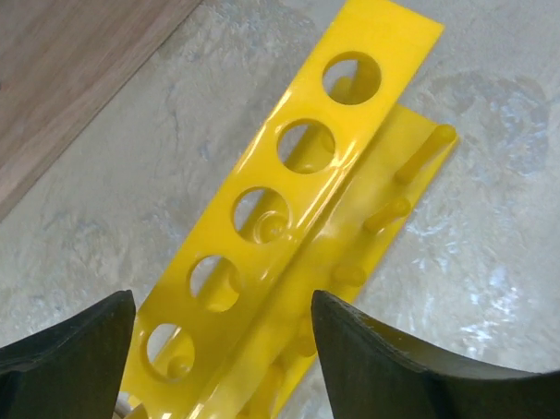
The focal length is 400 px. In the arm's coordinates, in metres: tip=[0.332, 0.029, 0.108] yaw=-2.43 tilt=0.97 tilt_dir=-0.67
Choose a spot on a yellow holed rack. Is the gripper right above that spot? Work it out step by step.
Yellow holed rack: at (378, 33)
Going straight down, the gripper lands at: (219, 302)
Gap right in the image ≈ 0.060 m
Gap up in the image ≈ 0.091 m
Image right, in the arm's axes = (cos(yaw), sin(yaw)) = (cos(-2.43), sin(-2.43)) = (-0.757, -0.653)
Image up, in the arm's axes = (-sin(yaw), cos(yaw)) = (0.653, -0.757)
Move = gap right · image right + gap up · image up = 0.060 · (-0.757, -0.653) + 0.091 · (0.653, -0.757) = (0.014, -0.108) m
Target = tip + move = (0.332, 0.029) + (0.014, -0.108) = (0.346, -0.079) m
Length of the move = √(0.014² + (-0.108)²) = 0.109 m
Lined up (within 0.02 m)? 0.109 ≥ 0.02, so no
